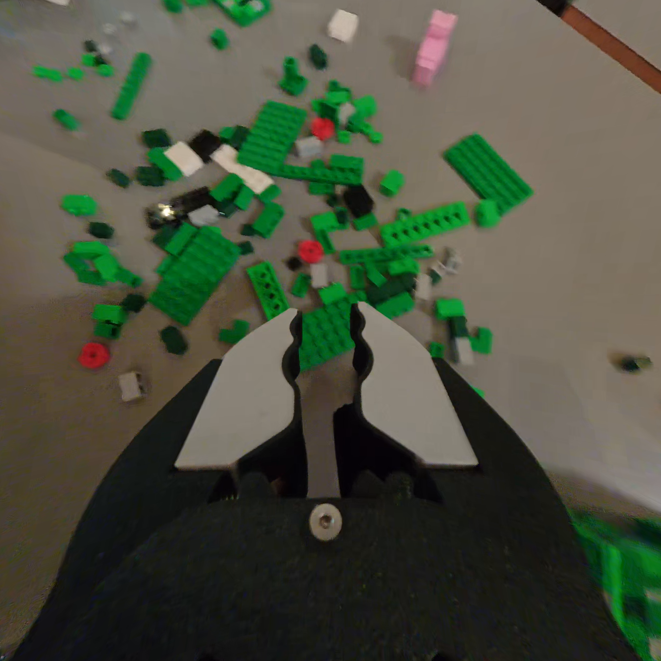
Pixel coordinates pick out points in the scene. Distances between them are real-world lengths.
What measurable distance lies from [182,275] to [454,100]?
0.25m

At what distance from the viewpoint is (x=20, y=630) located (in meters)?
0.15

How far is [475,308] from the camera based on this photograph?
0.19 meters

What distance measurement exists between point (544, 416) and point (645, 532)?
7.7 cm

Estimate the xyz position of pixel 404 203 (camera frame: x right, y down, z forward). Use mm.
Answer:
(55, -94, 206)

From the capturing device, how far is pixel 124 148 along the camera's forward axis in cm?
21.3

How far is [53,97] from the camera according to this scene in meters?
0.22

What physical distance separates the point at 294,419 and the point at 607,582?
0.509ft

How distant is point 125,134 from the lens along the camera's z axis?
215 millimetres

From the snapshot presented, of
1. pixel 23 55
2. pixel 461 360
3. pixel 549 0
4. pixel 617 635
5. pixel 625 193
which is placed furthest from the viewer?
pixel 549 0

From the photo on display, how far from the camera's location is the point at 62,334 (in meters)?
0.18

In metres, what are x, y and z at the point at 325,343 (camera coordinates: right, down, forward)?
(-0.003, 0.008, 0.177)

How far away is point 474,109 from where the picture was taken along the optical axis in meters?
0.22

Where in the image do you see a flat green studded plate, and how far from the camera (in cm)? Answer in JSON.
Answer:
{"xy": [325, 336], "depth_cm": 17.7}

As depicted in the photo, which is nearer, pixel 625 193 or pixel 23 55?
pixel 625 193

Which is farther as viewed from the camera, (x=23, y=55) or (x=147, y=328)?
(x=23, y=55)

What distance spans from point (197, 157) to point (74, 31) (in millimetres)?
177

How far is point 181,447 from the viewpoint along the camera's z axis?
0.07 meters
